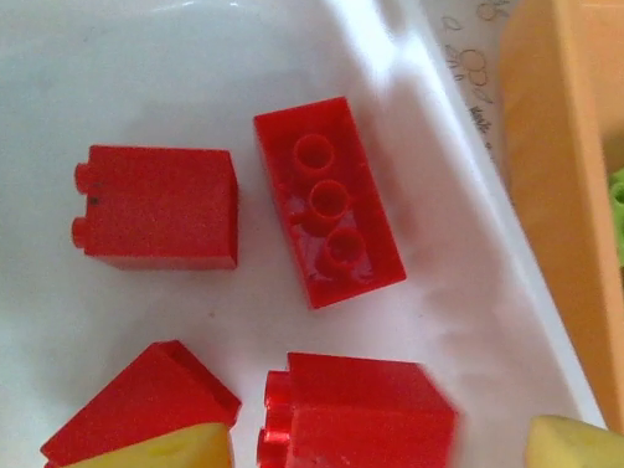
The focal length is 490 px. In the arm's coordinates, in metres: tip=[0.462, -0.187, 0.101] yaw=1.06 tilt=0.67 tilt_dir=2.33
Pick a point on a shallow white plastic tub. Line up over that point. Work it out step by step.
Shallow white plastic tub: pixel (56, 68)
Spot straight below the gripper: (379, 444)
Error right in the image ~ -0.093 m
Error up in the image ~ 0.113 m
Image right, in the arm's axes = (cos(yaw), sin(yaw)) = (cos(1.06), sin(1.06)) = (0.489, 0.872)
Image up, in the arm's axes = (-sin(yaw), cos(yaw)) = (-0.872, 0.489)
Move = error right * image right + error up * image up = -0.093 * (0.489, 0.872) + 0.113 * (-0.872, 0.489) = (-0.144, -0.026) m
Goal = tip + move = (0.462, -0.187) + (-0.144, -0.026) = (0.318, -0.213) m
Length of the move = sqrt((-0.144)**2 + (-0.026)**2) = 0.146 m
Lined up to begin with (within 0.02 m)? 0.146 >= 0.02, so no
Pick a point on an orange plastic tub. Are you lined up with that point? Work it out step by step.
Orange plastic tub: pixel (562, 217)
Spot straight below the gripper: (379, 444)
Error right in the image ~ 0.064 m
Error up in the image ~ 0.057 m
Image right, in the arm's axes = (cos(yaw), sin(yaw)) = (cos(1.06), sin(1.06)) = (0.489, 0.872)
Image up, in the arm's axes = (-sin(yaw), cos(yaw)) = (-0.872, 0.489)
Move = error right * image right + error up * image up = 0.064 * (0.489, 0.872) + 0.057 * (-0.872, 0.489) = (-0.018, 0.084) m
Goal = tip + move = (0.462, -0.187) + (-0.018, 0.084) = (0.444, -0.103) m
Length of the move = sqrt((-0.018)**2 + 0.084**2) = 0.086 m
Lined up (within 0.02 m)? 0.086 >= 0.02, so no
